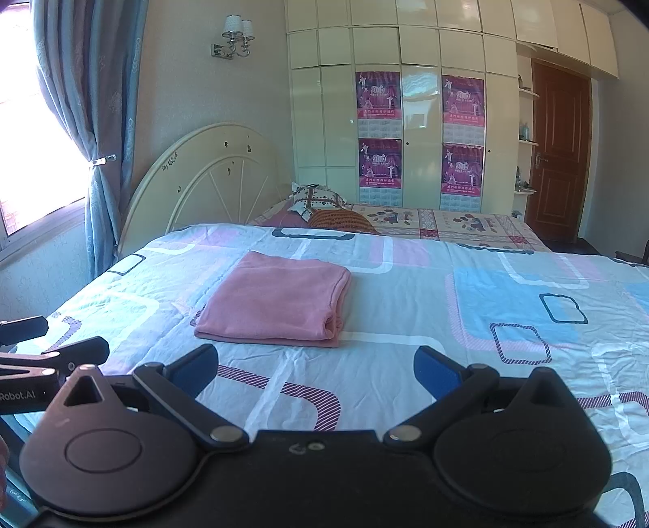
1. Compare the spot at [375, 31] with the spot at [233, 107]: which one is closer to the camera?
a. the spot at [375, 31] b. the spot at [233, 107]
b. the spot at [233, 107]
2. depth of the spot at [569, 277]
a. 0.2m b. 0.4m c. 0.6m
c. 0.6m
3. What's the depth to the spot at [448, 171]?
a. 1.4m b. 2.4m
b. 2.4m
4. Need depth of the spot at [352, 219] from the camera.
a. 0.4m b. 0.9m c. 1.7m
c. 1.7m
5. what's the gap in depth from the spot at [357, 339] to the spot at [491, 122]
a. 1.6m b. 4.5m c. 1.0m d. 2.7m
a. 1.6m
